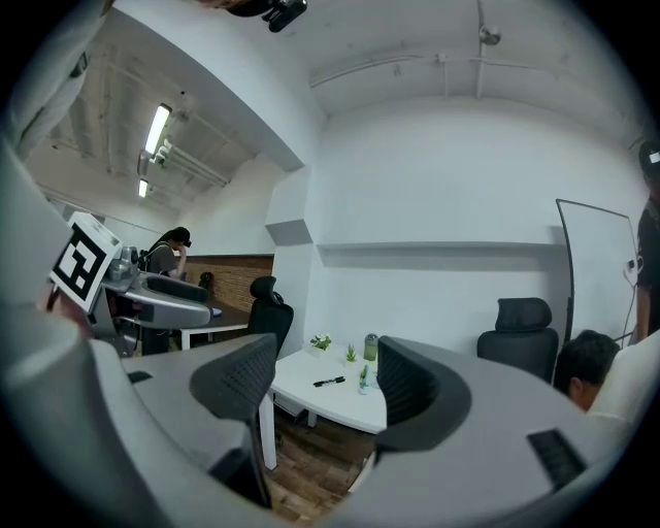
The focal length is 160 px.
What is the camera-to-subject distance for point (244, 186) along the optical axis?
2.026 m

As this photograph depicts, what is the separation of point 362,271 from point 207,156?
10.554 ft

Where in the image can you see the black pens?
[333,381]

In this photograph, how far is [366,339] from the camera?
32.69 inches

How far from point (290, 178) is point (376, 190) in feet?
2.393

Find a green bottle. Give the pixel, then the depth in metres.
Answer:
(371,347), 0.799 metres

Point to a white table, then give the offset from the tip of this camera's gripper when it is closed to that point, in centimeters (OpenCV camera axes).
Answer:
(307, 399), offset (-6.7, 43.8, 32.8)

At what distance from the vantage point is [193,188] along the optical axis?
2.915 m

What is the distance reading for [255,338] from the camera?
0.273 feet

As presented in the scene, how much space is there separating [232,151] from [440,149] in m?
2.866

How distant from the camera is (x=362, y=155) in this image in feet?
3.893

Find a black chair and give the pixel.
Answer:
(267, 304)

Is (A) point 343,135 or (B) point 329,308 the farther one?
(A) point 343,135

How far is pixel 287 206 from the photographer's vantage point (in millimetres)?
1162

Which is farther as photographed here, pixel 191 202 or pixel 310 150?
pixel 191 202

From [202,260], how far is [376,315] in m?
3.102

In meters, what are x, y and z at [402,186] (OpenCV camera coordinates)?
(0.521, -0.520, 0.982)

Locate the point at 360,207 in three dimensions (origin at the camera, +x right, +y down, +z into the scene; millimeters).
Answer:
(228, -377, 1087)

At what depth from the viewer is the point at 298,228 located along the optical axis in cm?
112.9

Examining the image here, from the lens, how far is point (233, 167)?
2.391 m

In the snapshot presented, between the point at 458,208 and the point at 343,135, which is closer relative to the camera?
the point at 458,208
